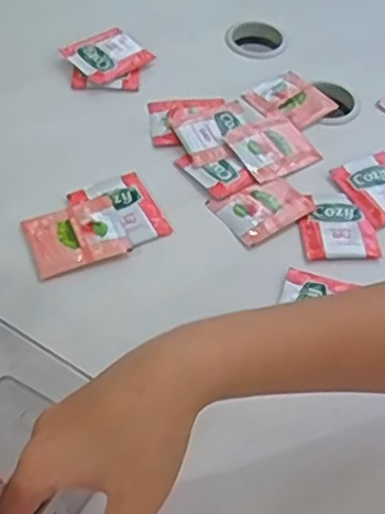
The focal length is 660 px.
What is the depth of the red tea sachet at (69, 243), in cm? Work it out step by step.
Endpoints: (30, 254), (121, 224)
Physical span ≈ 7.8 cm
Span in pixels = √((121 − 30)² + (254 − 224)²) = 96 px
Depth = focal length × physical span / span in pixels = 660 × 7.8 / 96 = 53.6 cm
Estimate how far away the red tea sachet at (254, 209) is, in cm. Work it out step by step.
Endpoints: (224, 225), (309, 195)
Physical span ≈ 7.8 cm
Span in pixels = √((309 − 224)² + (225 − 195)²) = 90 px
Depth = focal length × physical span / span in pixels = 660 × 7.8 / 90 = 57.2 cm
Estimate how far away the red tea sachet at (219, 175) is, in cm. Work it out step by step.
Endpoints: (175, 161), (254, 181)
Physical span ≈ 7.4 cm
Span in pixels = √((254 − 175)² + (181 − 161)²) = 81 px
Depth = focal length × physical span / span in pixels = 660 × 7.4 / 81 = 60.3 cm
